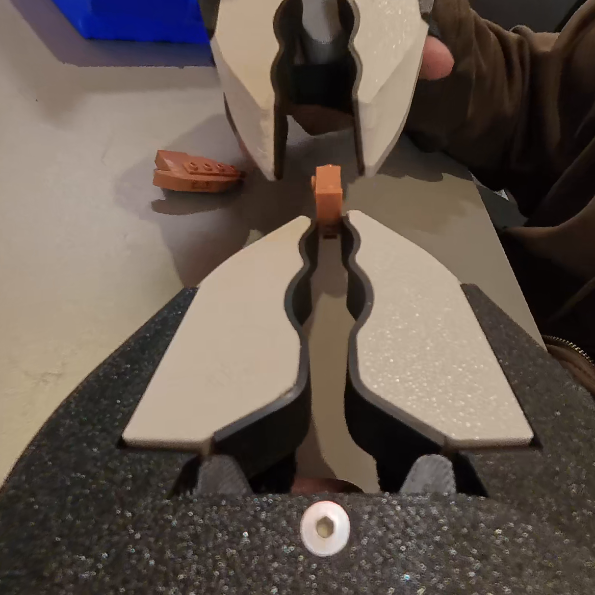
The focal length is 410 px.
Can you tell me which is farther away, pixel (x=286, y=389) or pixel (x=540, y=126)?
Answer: pixel (x=540, y=126)
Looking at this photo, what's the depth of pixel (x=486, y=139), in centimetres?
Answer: 31.7 cm
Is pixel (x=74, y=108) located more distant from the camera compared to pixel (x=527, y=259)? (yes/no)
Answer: no
